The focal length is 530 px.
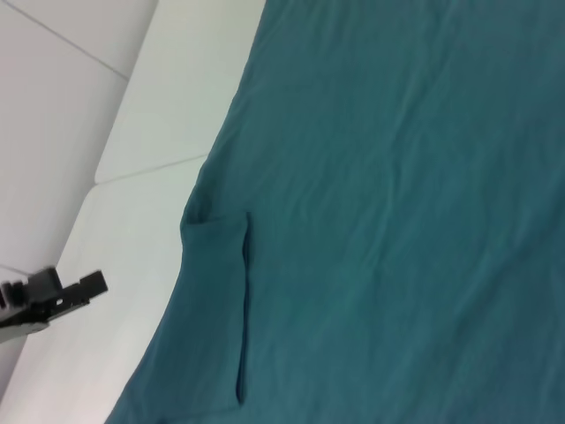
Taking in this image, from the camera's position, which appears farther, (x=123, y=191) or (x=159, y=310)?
(x=123, y=191)

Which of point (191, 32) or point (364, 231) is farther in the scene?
point (191, 32)

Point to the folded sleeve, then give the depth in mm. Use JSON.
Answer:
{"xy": [216, 300], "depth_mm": 504}

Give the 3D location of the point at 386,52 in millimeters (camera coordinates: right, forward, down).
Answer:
(89, 488, -146)

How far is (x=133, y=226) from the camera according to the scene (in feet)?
2.332

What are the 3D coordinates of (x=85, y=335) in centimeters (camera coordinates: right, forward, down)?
(-25.3, 67.4, 15.2)

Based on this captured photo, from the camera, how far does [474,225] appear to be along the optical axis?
348 millimetres

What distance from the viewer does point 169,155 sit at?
72.8cm

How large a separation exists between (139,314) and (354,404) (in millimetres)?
326

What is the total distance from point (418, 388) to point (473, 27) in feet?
0.911

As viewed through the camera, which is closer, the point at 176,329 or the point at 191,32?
the point at 176,329

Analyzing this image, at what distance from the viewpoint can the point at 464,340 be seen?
321 mm

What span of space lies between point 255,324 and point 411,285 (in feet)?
0.502

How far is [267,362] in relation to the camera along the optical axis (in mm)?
430

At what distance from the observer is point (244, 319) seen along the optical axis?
1.540 feet

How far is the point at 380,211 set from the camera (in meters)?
0.410

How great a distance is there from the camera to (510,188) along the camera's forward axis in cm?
34.1

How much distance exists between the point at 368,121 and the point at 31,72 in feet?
2.184
